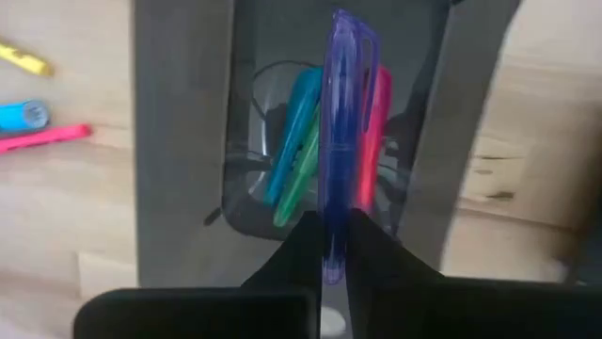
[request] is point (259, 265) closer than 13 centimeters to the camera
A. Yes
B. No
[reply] B.
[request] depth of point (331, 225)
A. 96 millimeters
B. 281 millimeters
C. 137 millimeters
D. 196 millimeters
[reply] A.
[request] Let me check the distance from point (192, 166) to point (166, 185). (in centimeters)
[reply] 2.5 centimeters
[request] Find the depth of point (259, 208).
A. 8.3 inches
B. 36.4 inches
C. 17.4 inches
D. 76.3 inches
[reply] A.
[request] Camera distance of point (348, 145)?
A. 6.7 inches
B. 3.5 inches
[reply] B.
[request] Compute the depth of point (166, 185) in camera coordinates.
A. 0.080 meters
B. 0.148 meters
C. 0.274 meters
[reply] B.
